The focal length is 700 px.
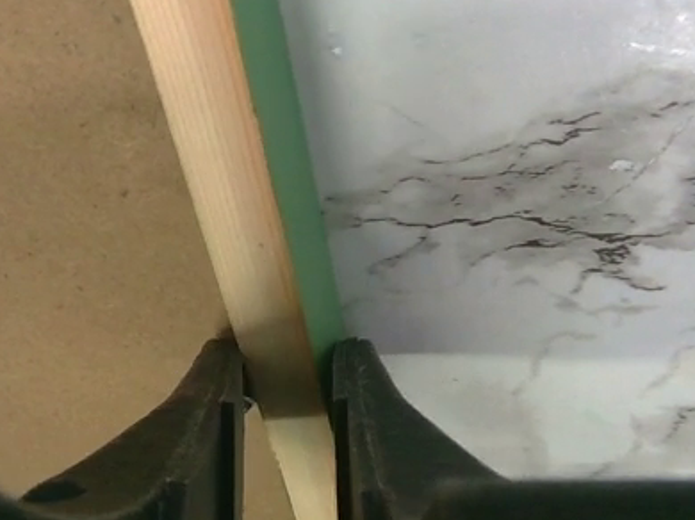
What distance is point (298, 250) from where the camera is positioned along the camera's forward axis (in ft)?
0.423

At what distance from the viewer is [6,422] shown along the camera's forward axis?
7.74 inches

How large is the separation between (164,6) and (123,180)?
1.78 inches

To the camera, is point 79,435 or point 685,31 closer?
point 685,31

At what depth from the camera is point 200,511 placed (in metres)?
0.090

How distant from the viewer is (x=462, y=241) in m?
0.134

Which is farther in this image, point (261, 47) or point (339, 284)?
point (339, 284)

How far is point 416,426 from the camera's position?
0.310 ft

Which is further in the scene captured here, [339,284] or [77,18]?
[339,284]

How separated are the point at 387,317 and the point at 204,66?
6.5 centimetres

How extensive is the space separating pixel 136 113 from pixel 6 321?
0.250ft

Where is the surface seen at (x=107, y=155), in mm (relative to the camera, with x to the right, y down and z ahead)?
(-48, -21, 138)

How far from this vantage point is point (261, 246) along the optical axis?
0.414 feet

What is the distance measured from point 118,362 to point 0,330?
34 mm

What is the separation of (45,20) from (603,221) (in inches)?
4.17

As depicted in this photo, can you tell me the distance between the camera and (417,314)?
146 millimetres

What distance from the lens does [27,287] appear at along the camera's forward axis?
0.165 metres

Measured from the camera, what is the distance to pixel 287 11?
115 millimetres

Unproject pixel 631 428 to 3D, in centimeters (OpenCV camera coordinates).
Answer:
(6.1, 3.6, 15.2)

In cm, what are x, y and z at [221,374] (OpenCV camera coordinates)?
(-2.1, 2.0, 11.8)

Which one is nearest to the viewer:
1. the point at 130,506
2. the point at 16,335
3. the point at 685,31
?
the point at 130,506

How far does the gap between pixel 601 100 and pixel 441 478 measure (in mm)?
69

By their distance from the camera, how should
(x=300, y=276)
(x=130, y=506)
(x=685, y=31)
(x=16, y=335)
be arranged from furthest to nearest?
(x=16, y=335) > (x=300, y=276) > (x=685, y=31) > (x=130, y=506)
